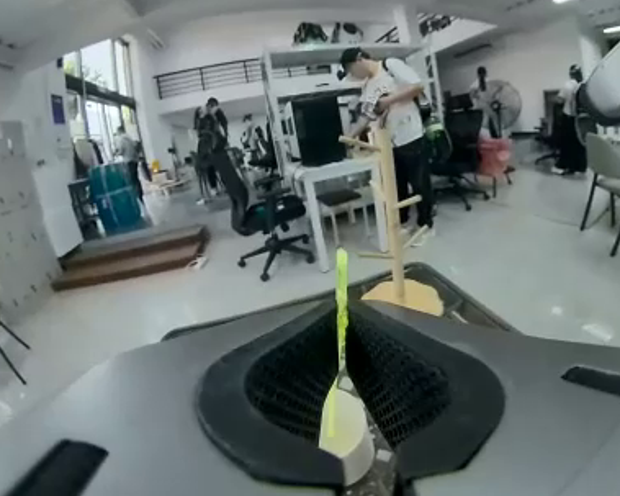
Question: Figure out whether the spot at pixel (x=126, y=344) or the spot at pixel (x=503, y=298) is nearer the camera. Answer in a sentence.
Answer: Of the spot at pixel (x=503, y=298) and the spot at pixel (x=126, y=344), nearest the camera position is the spot at pixel (x=503, y=298).

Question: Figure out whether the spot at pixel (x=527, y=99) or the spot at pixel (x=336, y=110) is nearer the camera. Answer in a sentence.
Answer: Of the spot at pixel (x=336, y=110) and the spot at pixel (x=527, y=99), nearest the camera position is the spot at pixel (x=336, y=110).

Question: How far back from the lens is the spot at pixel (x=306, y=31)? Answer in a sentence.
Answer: The distance between the camera and the spot at pixel (x=306, y=31) comes out to 1.87 metres.

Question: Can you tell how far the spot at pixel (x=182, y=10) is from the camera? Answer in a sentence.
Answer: The spot at pixel (x=182, y=10) has a depth from the camera of 1.67 metres.

